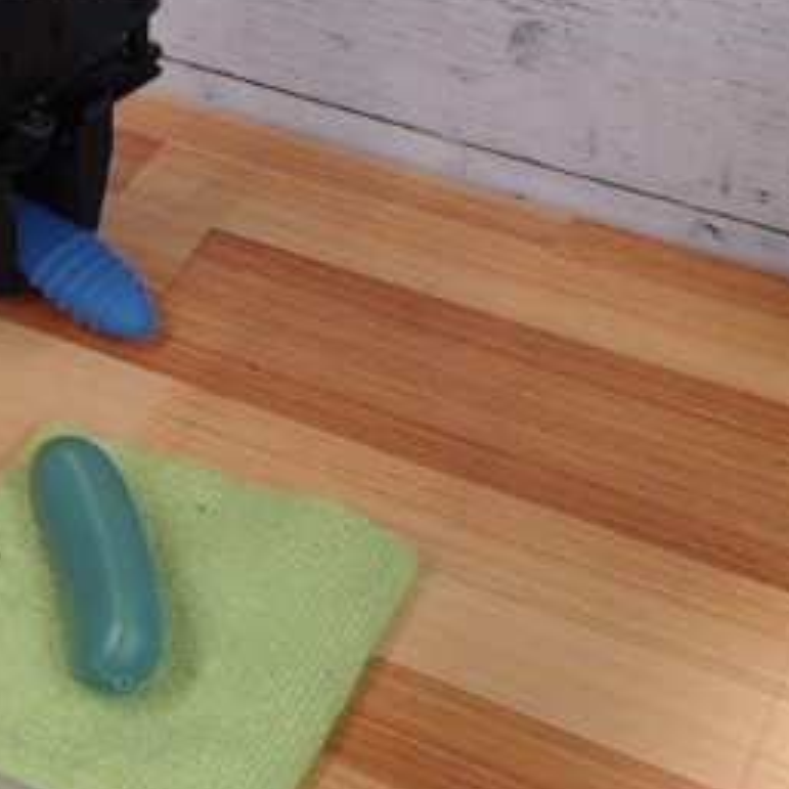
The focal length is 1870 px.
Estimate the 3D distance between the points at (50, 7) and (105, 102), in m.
0.042
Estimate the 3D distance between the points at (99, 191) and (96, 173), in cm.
0.8
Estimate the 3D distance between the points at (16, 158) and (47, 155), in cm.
2.1
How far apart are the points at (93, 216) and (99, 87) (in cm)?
4.2
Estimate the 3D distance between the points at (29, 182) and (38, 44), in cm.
7.3
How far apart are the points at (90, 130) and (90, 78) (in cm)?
1.4
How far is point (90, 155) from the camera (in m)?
0.500
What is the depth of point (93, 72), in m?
0.494
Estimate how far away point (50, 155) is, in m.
0.513
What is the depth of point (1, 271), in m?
0.504
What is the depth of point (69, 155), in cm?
50.3
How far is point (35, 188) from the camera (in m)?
0.528
